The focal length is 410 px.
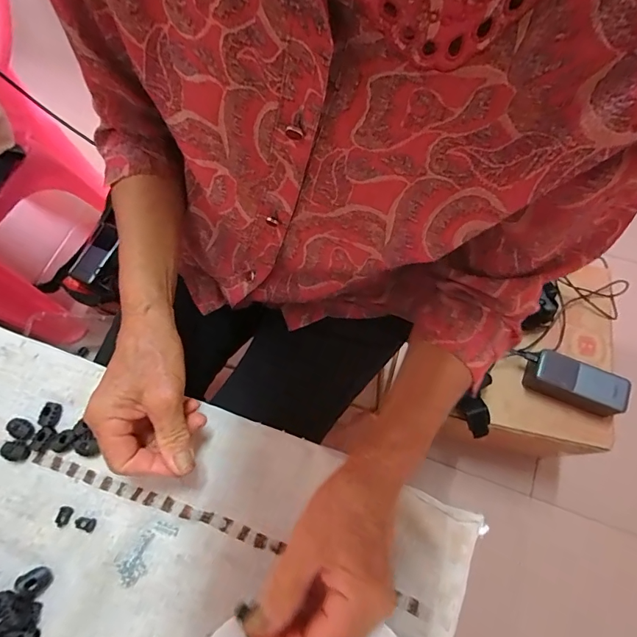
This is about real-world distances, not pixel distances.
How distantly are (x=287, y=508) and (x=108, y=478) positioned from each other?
160 millimetres

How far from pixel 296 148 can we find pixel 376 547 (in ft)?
0.83

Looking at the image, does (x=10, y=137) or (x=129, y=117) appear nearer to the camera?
(x=129, y=117)

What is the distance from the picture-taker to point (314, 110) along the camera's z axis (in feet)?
0.79

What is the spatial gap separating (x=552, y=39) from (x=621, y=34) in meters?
0.03

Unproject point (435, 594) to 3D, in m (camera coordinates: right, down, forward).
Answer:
(0.092, 0.217, 0.323)

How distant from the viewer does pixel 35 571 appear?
33.2 cm

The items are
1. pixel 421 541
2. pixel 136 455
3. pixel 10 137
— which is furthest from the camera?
pixel 10 137

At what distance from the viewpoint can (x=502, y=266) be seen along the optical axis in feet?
1.07

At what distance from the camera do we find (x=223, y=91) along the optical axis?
0.26m

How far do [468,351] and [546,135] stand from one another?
0.17 meters

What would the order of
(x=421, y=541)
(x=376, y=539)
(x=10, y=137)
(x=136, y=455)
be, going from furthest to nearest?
(x=10, y=137), (x=421, y=541), (x=136, y=455), (x=376, y=539)

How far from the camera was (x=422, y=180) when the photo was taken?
27.1 centimetres

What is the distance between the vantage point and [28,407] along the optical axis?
14.93 inches

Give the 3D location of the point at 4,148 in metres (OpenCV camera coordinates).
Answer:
(-0.543, -0.294, 0.714)

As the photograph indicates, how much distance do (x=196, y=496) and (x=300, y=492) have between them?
89 mm

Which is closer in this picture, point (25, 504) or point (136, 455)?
point (136, 455)

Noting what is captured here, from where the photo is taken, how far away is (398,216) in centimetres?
29.6

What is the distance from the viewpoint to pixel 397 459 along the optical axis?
0.28m

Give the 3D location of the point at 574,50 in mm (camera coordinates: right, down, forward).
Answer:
(115, -120, 185)

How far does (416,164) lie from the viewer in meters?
0.27

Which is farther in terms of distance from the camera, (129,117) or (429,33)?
(129,117)

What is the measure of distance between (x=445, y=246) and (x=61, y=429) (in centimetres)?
36.5
